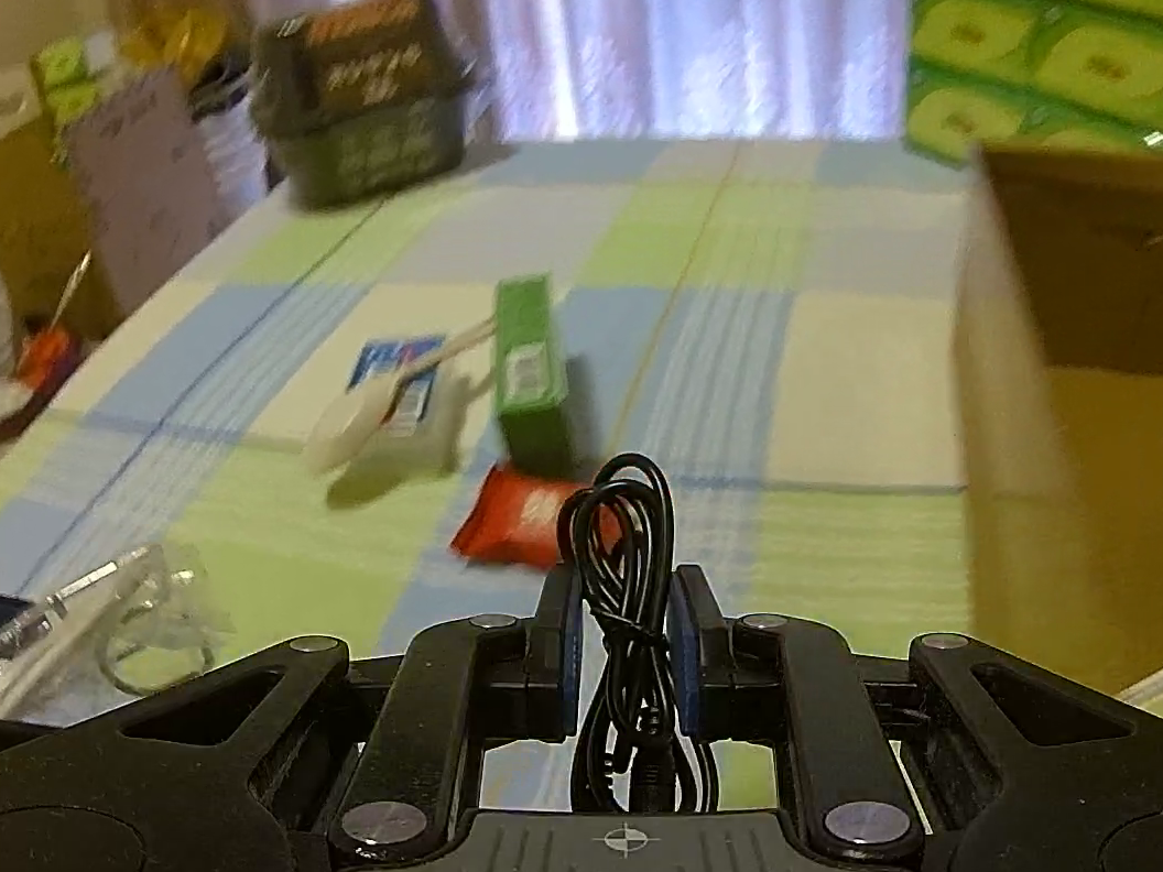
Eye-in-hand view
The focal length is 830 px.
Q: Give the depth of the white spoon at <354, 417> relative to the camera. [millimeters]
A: approx. 384 mm
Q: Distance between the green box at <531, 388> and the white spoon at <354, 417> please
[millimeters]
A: approx. 94 mm
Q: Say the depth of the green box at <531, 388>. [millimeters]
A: approx. 360 mm
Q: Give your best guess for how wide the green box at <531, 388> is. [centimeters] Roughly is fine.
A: approx. 3 cm
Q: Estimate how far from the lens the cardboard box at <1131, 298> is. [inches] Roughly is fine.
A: approx. 15 in
